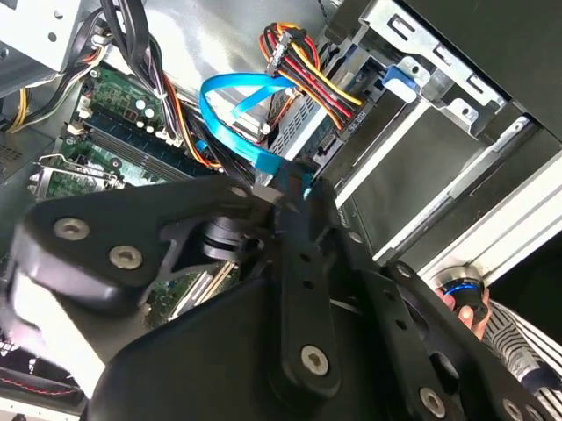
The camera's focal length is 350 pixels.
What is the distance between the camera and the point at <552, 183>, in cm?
38.8 cm
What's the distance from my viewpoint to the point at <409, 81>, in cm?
16.4 cm
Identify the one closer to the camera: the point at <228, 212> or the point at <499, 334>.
the point at <228, 212>
